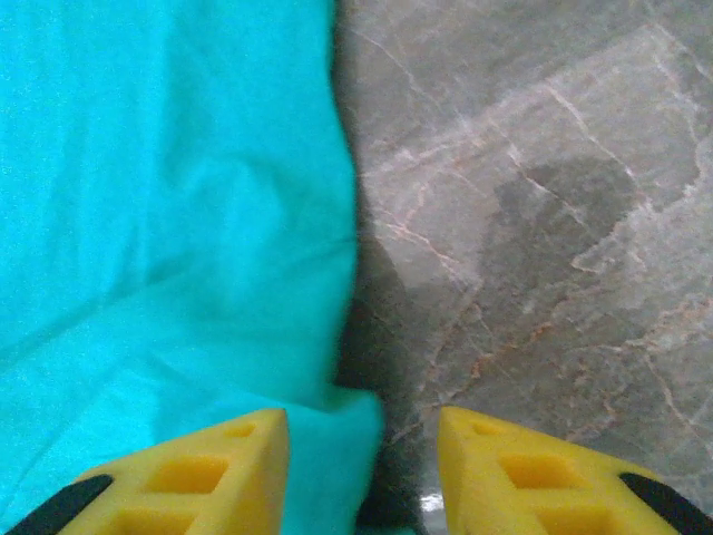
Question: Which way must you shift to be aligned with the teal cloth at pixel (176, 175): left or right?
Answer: left

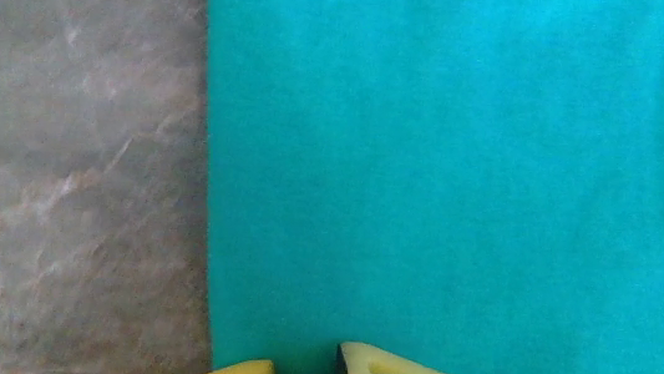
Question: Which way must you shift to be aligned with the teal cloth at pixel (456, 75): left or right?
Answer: right

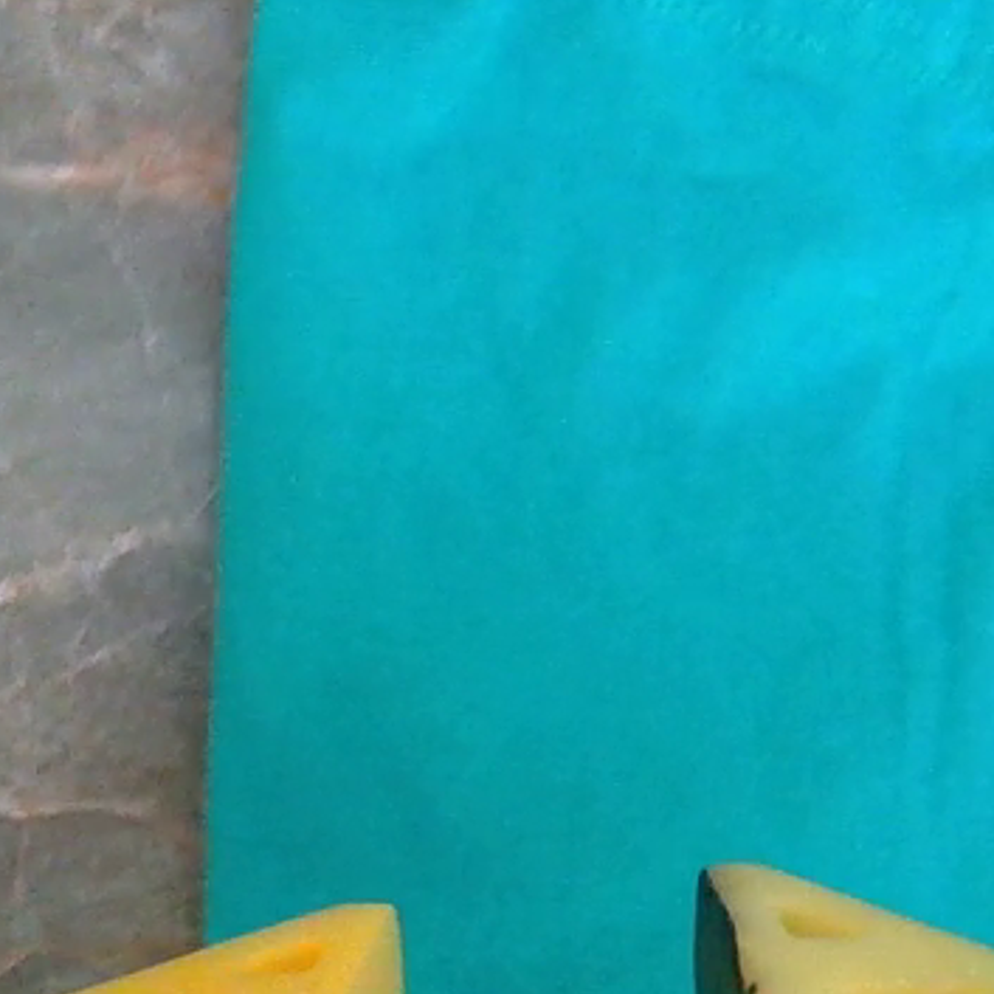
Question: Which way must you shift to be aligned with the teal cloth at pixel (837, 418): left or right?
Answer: right

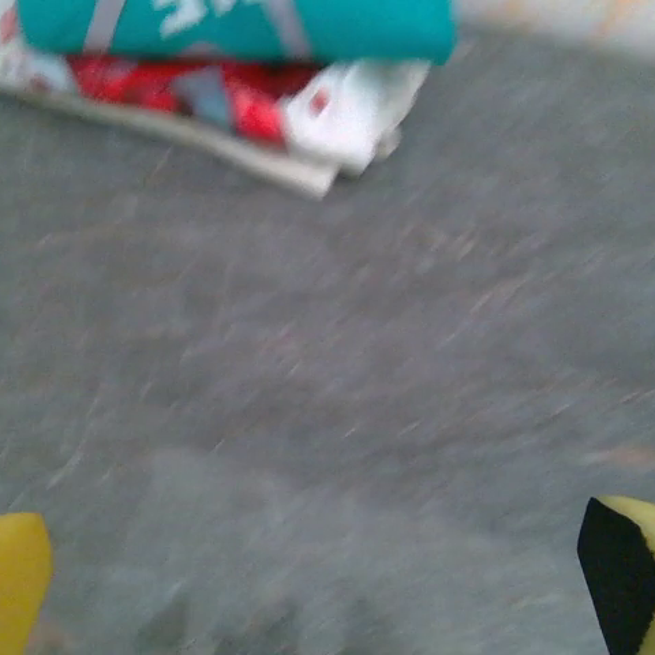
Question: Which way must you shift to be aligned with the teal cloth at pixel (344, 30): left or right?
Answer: right

